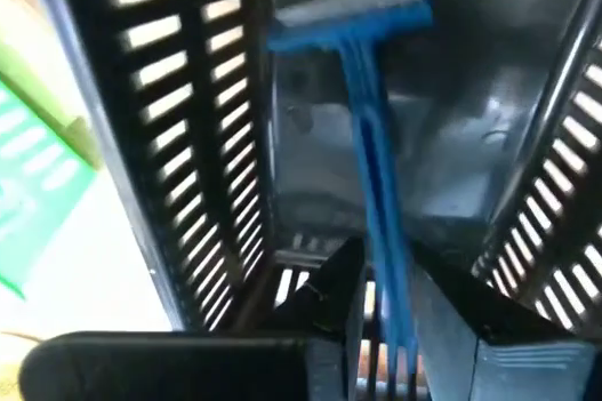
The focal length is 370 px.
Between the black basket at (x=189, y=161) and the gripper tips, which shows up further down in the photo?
The gripper tips are further down in the photo.
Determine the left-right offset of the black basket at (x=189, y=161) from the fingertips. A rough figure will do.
Should be 5 cm to the left.
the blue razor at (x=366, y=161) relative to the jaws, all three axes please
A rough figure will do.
1 cm to the left, 3 cm up and 1 cm forward to reach the blue razor at (x=366, y=161).
